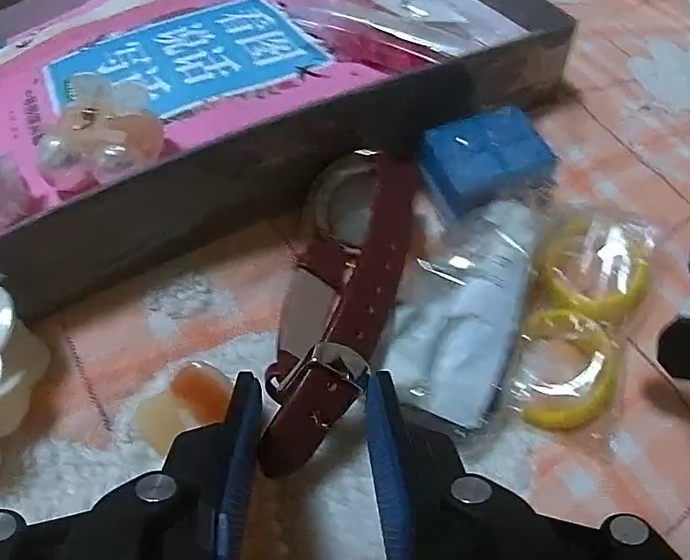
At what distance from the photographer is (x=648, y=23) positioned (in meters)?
0.285

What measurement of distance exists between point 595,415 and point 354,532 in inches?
3.10

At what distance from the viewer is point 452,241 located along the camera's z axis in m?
0.149

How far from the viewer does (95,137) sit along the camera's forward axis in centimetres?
15.2

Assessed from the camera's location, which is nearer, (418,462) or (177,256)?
(418,462)

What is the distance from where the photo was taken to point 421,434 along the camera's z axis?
9.7cm

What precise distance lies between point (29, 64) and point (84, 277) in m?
0.165

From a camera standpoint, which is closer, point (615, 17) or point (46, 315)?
point (46, 315)

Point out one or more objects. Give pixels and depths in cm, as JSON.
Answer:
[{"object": "dark shallow box", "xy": [159, 225], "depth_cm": 14.3}, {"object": "maroon watch strap", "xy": [355, 302], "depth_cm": 12.7}, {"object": "white packet", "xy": [472, 308], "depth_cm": 13.4}, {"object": "orange trinket", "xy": [184, 403], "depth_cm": 12.5}, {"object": "blue case", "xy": [482, 156], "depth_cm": 16.6}]

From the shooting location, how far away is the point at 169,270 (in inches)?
6.16

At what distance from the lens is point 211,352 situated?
0.479 feet

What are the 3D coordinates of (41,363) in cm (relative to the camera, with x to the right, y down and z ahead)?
(-8.5, 2.4, 12.9)

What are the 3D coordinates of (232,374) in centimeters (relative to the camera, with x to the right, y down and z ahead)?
(-3.1, 2.7, 14.3)

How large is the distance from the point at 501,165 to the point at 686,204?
0.098 m

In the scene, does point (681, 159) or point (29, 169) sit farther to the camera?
point (681, 159)

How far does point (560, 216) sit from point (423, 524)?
0.459 ft

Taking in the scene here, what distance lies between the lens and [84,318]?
0.145 metres

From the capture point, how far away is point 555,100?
0.217 m
